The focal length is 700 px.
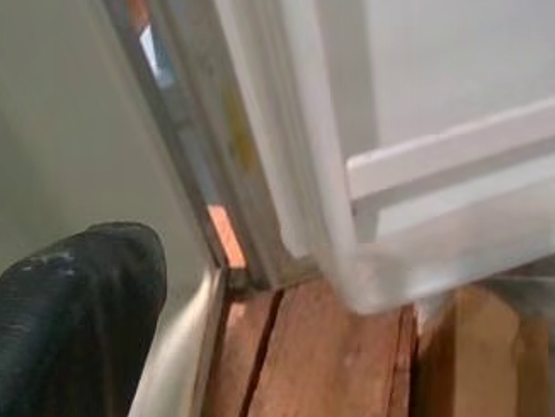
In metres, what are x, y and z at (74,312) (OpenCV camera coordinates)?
(-0.020, 0.010, 0.070)

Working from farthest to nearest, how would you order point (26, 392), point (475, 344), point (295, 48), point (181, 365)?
point (475, 344) → point (181, 365) → point (295, 48) → point (26, 392)

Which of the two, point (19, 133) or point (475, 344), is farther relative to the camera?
point (475, 344)

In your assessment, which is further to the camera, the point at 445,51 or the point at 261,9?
the point at 445,51

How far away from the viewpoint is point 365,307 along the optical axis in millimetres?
376

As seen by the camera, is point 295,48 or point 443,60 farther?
point 443,60

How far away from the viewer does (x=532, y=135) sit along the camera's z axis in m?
0.34

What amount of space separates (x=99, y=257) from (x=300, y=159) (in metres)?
0.23

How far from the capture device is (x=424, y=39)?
0.34 meters

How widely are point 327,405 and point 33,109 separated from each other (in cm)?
28.2

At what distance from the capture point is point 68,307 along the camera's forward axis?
7.1 centimetres

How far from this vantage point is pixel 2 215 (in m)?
0.42

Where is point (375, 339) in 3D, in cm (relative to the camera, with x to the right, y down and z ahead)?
(7.5, 9.9, 51.8)

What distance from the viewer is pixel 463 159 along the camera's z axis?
0.35 meters

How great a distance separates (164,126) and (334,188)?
0.12m

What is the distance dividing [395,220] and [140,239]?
11.56 inches

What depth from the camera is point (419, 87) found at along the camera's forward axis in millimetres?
358

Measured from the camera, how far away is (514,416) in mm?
615

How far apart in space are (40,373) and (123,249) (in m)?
0.03

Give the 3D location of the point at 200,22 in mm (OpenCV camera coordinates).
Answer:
(-36, -88, 332)

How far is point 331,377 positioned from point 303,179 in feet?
0.78

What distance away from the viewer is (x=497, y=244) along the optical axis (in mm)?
381

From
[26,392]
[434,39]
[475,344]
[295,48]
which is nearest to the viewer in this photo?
[26,392]
